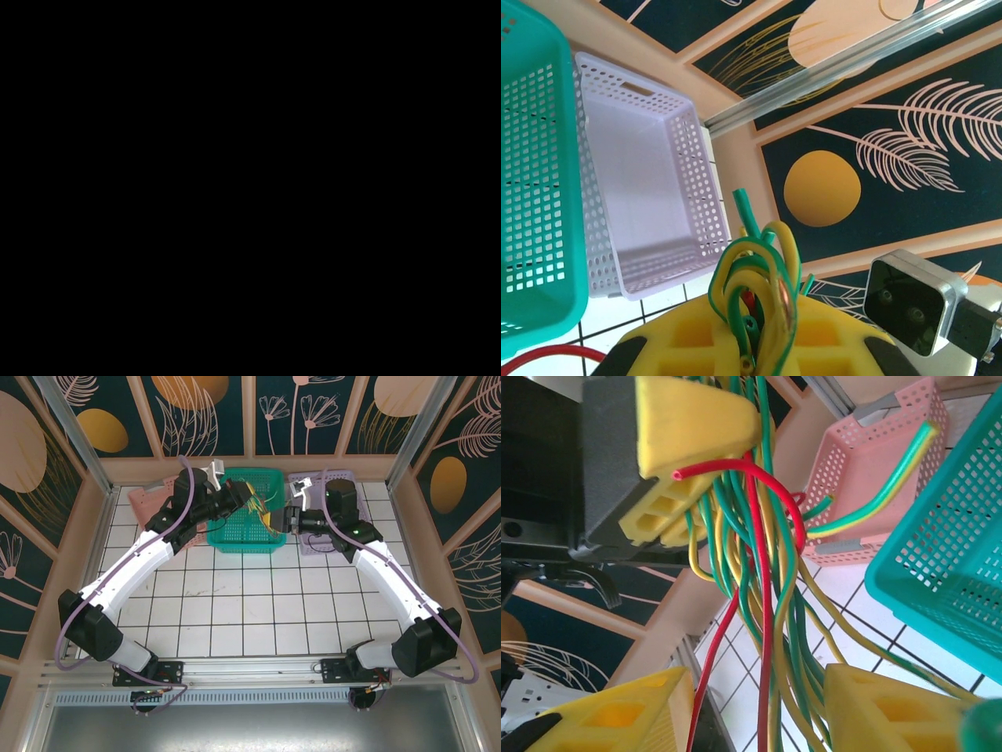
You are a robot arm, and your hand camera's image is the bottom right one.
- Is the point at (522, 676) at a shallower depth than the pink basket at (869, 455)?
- Yep.
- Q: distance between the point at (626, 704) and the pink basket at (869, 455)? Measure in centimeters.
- It's about 65.1 centimeters.
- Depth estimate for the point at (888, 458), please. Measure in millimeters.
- About 562 millimeters.
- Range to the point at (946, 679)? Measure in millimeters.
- 340 millimeters from the camera.
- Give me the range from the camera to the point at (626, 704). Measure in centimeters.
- Around 7.1 centimeters.
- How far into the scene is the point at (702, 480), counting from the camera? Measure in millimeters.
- Its depth is about 104 millimeters.
